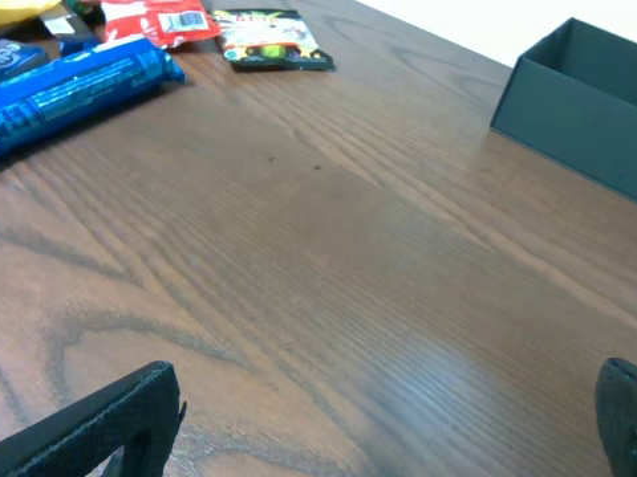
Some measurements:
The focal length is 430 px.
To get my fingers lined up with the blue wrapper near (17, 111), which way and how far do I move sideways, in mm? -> left by 252
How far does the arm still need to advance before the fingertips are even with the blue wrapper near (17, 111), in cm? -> 23.0
